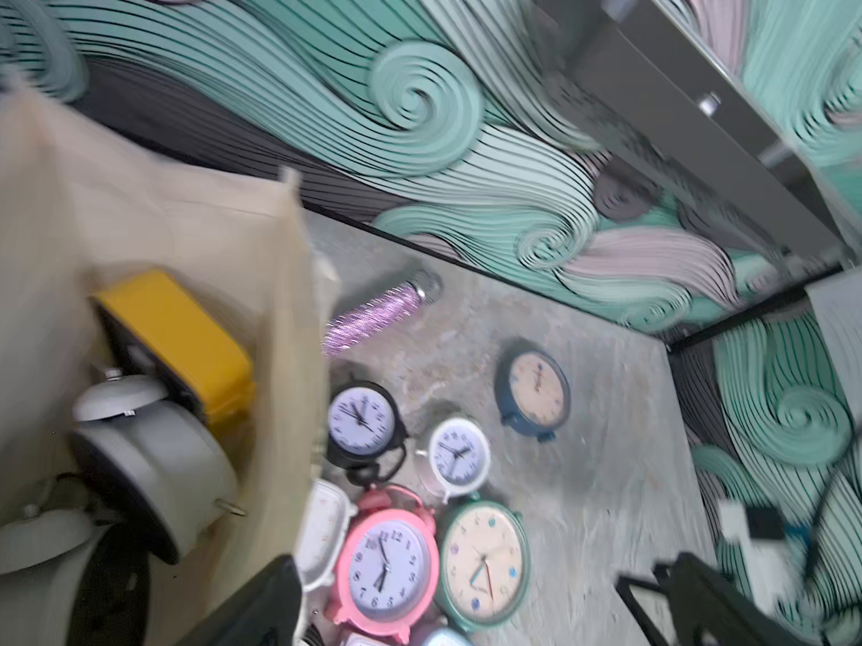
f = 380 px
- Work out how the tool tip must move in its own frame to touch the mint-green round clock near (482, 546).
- Left by 0.2 cm; down by 31.2 cm; forward by 24.3 cm
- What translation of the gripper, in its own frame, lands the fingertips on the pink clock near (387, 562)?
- Left by 9.9 cm; down by 27.2 cm; forward by 19.5 cm
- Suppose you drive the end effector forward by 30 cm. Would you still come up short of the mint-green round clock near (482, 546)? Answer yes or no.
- No
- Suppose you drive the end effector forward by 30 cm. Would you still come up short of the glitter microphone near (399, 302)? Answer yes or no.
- Yes
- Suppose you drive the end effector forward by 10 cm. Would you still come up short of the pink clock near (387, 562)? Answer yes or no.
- Yes
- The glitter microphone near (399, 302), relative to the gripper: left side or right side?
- left
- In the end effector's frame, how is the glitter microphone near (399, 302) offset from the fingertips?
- Left by 11.3 cm; down by 8.9 cm; forward by 41.3 cm
